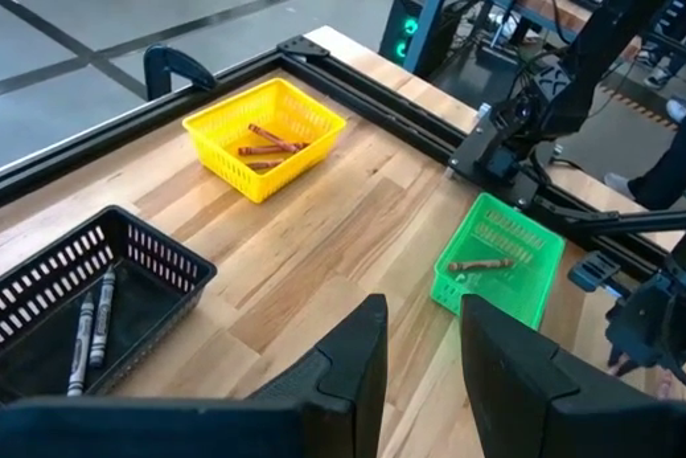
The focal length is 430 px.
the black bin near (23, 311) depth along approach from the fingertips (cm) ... 18.6
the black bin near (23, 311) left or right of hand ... left
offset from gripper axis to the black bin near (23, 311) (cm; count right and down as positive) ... (-28.7, 10.4)
